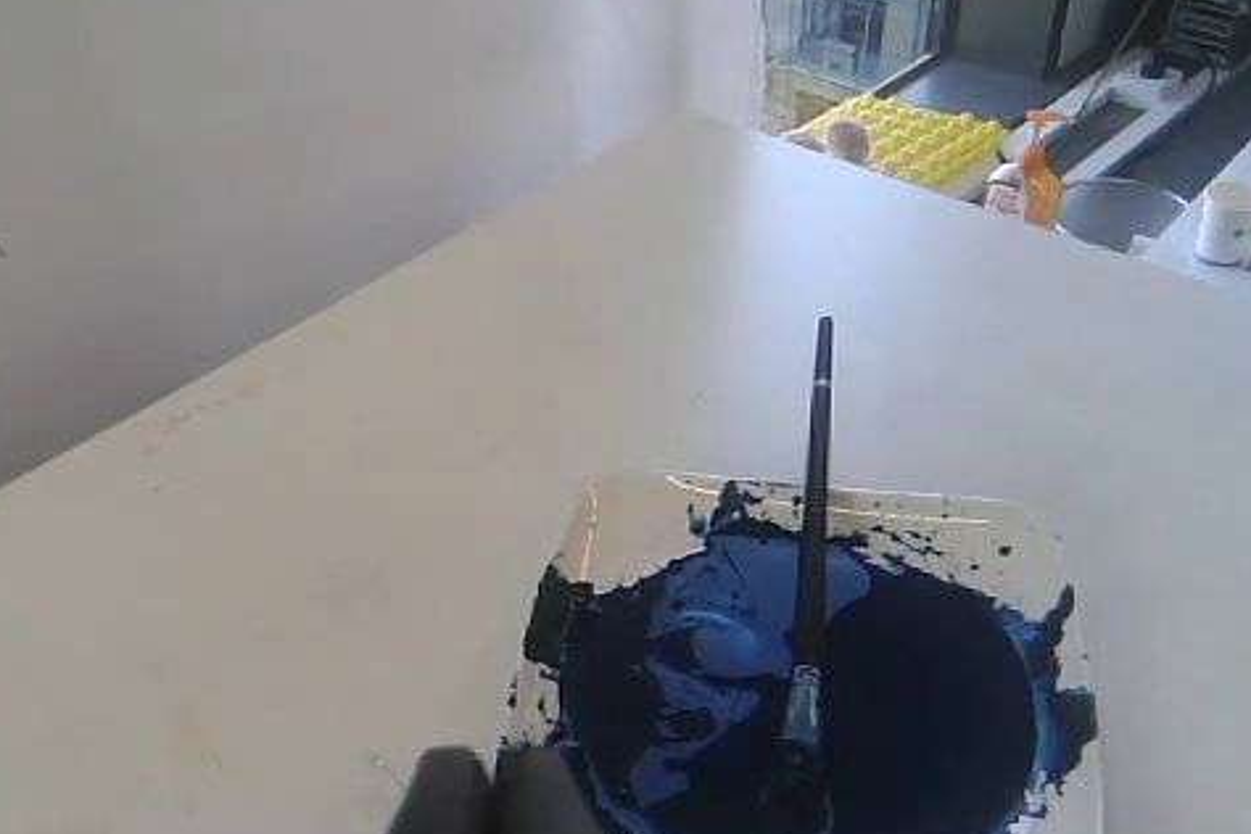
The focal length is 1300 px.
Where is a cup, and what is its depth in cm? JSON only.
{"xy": [1233, 220], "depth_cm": 162.1}
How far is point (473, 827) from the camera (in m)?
0.098
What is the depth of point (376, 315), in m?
0.855
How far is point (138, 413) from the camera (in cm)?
79.7
